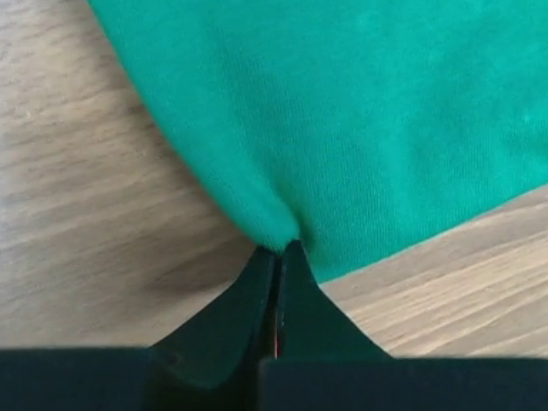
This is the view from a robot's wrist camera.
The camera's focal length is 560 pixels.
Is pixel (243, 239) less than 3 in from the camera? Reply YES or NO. NO
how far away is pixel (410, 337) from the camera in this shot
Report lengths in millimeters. It's about 188 mm away.
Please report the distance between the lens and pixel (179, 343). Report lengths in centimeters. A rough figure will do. I'd estimate 8 cm.
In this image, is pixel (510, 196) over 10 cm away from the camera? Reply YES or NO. YES
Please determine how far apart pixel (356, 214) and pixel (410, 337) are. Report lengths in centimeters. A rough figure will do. Looks like 7 cm.
